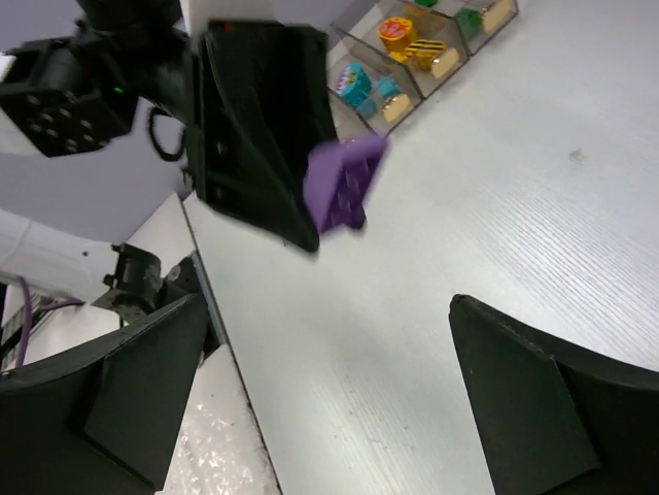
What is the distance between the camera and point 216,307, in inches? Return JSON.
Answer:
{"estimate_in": 23.1}
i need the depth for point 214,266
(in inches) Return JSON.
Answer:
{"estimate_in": 24.8}
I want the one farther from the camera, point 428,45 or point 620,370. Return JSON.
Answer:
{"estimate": "point 428,45"}
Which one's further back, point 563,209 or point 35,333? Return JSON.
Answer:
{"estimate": "point 35,333"}
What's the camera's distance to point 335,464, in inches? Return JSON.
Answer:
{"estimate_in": 15.3}
